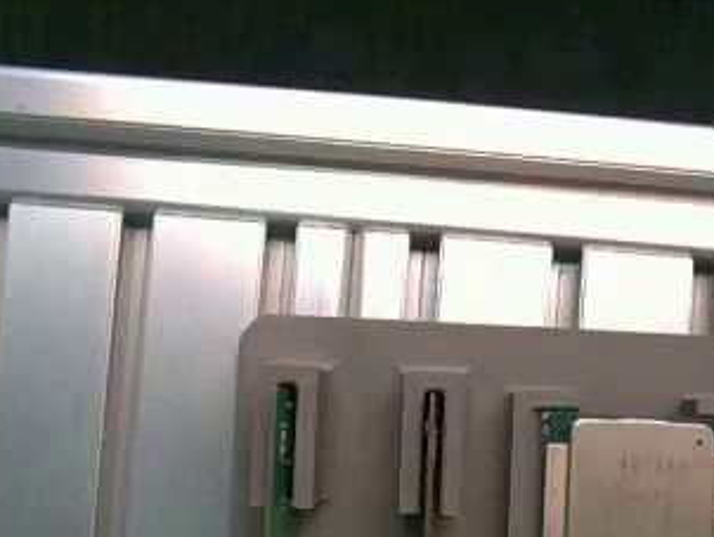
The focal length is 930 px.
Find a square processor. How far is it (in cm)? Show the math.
Location: (641, 505)
Edge pixels: (569, 502), (713, 506)
Apparent size = √((713 - 569)² + (506 - 502)²) = 144 px
True size ≈ 3.7 cm
Distance from the camera = focal length × true size / apparent size = 930 × 3.7 / 144 = 23.9 cm
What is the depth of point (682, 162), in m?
0.262
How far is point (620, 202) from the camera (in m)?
0.262
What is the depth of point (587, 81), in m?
1.109
